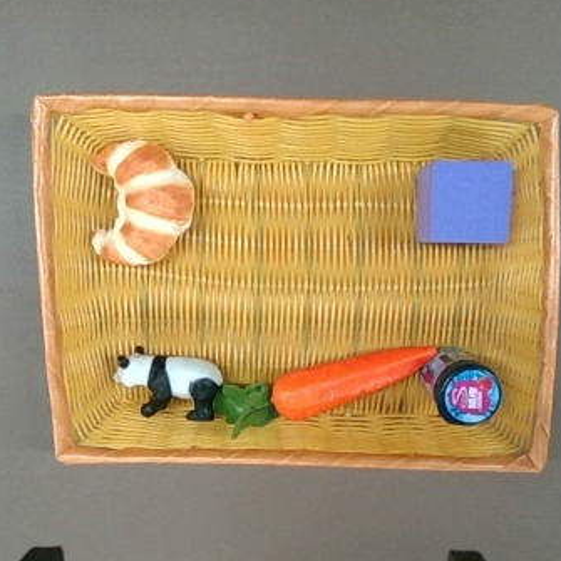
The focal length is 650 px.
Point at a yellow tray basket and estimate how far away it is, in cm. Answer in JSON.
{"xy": [300, 268], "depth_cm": 55.4}
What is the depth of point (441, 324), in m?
0.558
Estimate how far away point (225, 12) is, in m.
0.530
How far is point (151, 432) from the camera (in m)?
0.536
